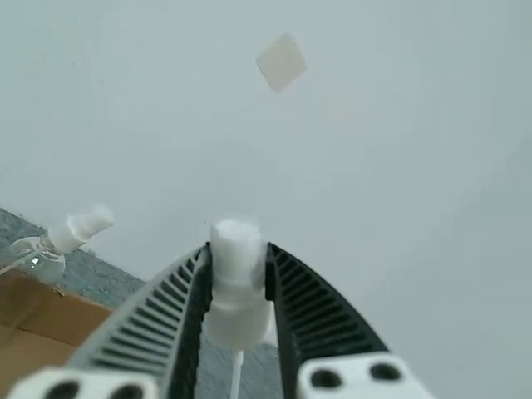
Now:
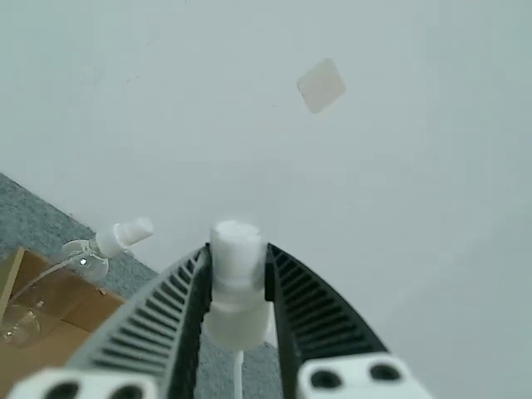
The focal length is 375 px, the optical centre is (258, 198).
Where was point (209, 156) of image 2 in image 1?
[169, 143]
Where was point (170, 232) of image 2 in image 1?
[133, 226]
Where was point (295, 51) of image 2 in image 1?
[252, 26]
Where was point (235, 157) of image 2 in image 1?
[197, 142]
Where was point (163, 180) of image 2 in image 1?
[121, 172]
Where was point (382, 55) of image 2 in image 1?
[341, 29]
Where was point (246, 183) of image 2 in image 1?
[211, 169]
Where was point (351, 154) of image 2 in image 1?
[315, 133]
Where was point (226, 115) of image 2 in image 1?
[184, 97]
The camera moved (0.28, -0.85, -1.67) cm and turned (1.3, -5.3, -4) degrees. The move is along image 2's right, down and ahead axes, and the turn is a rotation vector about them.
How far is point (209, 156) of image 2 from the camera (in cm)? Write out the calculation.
In image 1: (169, 143)
Lens distortion: small
Without the rotation = (169, 143) rotated by (-1.3, 5.3, 4) degrees = (209, 148)
Shift in y = 148 - 156 = -8 px, too small to triangulate
Estimated depth ≈ 47.0 cm
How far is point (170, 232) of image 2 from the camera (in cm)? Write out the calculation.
In image 1: (133, 226)
Lens distortion: small
Without the rotation = (133, 226) rotated by (-1.3, 5.3, 4) degrees = (168, 226)
Shift in y = 226 - 232 = -6 px, too small to triangulate
Estimated depth ≈ 50.9 cm
